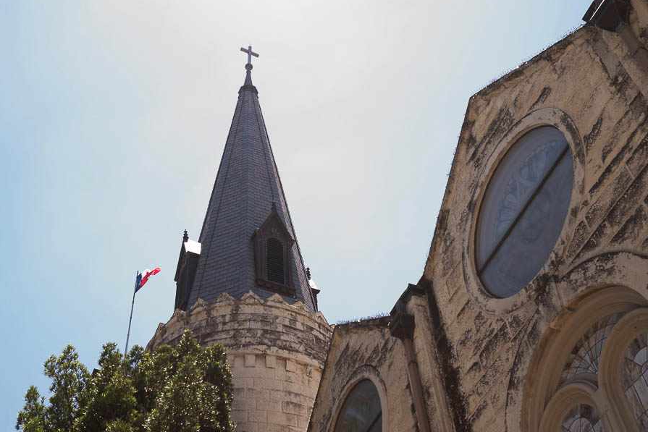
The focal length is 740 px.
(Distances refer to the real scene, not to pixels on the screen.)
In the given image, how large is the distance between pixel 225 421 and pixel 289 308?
22.4 feet

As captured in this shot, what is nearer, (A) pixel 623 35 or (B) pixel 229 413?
(A) pixel 623 35

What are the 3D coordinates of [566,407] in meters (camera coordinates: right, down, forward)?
(2.31, 1.83, 7.24)

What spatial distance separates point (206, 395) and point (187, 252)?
12020 mm

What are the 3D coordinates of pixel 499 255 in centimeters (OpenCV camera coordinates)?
(201, 45, 867)

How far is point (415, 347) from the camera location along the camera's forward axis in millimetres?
9727

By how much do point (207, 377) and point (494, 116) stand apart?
22.4 feet

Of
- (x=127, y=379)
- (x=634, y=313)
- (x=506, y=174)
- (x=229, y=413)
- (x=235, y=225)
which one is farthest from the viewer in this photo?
(x=235, y=225)

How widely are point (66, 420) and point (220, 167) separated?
17.4 m

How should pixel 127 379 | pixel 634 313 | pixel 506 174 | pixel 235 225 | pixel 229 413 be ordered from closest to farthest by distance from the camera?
1. pixel 634 313
2. pixel 506 174
3. pixel 127 379
4. pixel 229 413
5. pixel 235 225

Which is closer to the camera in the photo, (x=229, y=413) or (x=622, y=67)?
(x=622, y=67)

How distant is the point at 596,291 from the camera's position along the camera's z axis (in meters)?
6.88

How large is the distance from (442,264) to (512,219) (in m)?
1.69

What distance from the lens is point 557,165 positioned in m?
7.94

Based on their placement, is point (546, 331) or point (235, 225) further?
point (235, 225)

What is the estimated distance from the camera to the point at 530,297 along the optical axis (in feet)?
25.2

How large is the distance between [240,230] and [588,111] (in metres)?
16.2

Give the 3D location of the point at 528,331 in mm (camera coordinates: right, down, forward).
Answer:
(2043, 1154, 7575)

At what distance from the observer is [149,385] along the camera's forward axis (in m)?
11.6

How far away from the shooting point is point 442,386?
9.01 metres

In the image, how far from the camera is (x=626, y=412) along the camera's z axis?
656 centimetres

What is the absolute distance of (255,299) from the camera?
18.9m

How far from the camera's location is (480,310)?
28.4ft
